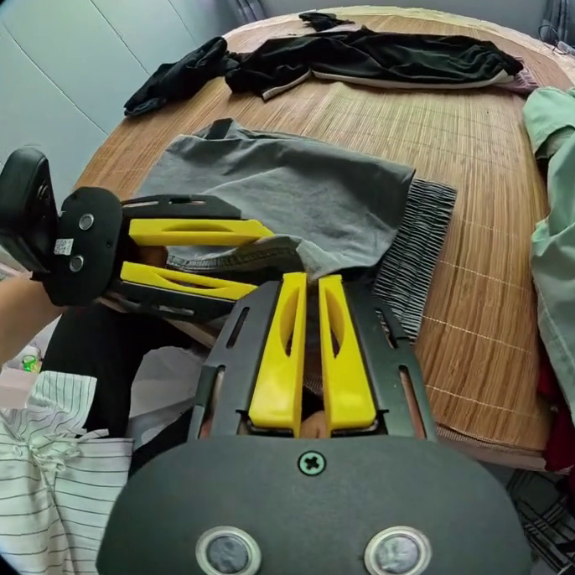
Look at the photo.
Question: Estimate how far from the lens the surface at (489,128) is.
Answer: about 10.0 in

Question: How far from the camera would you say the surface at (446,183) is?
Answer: about 10.2 in

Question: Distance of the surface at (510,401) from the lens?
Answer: about 6.2 in

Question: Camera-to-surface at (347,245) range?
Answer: about 9.3 in

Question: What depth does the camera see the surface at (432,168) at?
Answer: about 10.7 in

